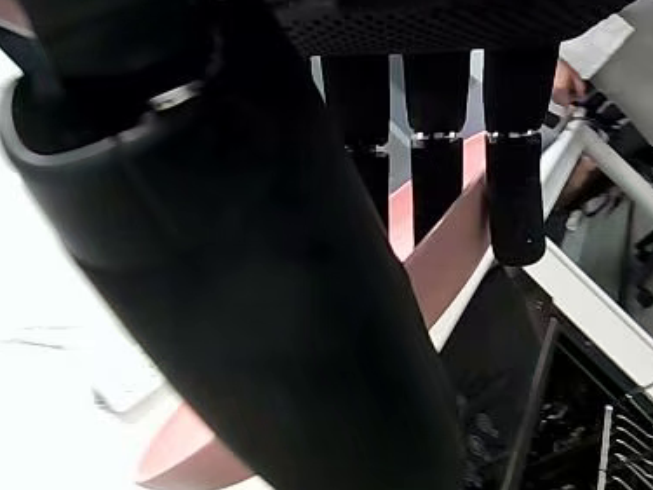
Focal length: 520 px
The real-world distance between the spot at pixel (389, 442) and the spot at pixel (331, 436) is approximately 0.3 in.
The real-world distance between the spot at pixel (260, 419) and the spot at pixel (354, 313) is approximately 0.7 in.
The real-world distance between the spot at pixel (228, 405) and the spot at pixel (415, 102) is approximately 4.0 in.
Looking through the camera, the spot at pixel (415, 102) is about 5.5 in away.
The spot at pixel (639, 424) is at a depth of 21.0 in.
Seen from the camera, the spot at pixel (389, 442) lies at a depth of 2.8 in.
In this image, the depth of the spot at pixel (354, 313) is roughly 2.4 in.
The distance from the camera to the spot at pixel (260, 419) comes out to 2.6 in.
